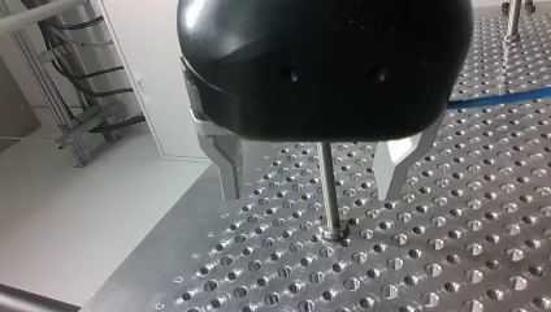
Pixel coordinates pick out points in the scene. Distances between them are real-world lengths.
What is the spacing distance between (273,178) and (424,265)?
137mm

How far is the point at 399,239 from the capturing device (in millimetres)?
240

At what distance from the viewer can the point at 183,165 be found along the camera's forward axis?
5.730ft

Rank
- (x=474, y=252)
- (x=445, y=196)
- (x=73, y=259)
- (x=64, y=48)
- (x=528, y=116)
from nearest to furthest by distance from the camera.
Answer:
1. (x=474, y=252)
2. (x=445, y=196)
3. (x=528, y=116)
4. (x=73, y=259)
5. (x=64, y=48)

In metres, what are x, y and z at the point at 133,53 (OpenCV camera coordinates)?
(-0.564, -0.430, 1.538)

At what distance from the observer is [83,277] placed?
1.275 meters

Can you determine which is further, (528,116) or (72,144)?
(72,144)

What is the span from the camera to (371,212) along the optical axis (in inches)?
10.42

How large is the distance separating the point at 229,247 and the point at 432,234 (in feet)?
0.418

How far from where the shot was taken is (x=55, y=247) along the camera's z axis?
4.687ft

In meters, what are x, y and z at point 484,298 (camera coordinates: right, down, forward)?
(0.102, 0.066, 0.198)

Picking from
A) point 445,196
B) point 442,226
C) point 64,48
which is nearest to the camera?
point 442,226

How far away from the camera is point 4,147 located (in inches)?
88.53

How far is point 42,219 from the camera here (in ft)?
5.239

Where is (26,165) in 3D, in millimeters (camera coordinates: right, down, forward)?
(-1291, 4, 2032)

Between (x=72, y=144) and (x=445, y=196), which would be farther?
(x=72, y=144)

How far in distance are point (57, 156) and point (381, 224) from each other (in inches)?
85.33

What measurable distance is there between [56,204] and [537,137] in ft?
5.836

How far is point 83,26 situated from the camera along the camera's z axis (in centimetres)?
179.2

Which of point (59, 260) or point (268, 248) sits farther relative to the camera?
point (59, 260)

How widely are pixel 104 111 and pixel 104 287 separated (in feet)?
6.270

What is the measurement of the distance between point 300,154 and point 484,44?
0.296 meters

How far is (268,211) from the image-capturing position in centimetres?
28.5
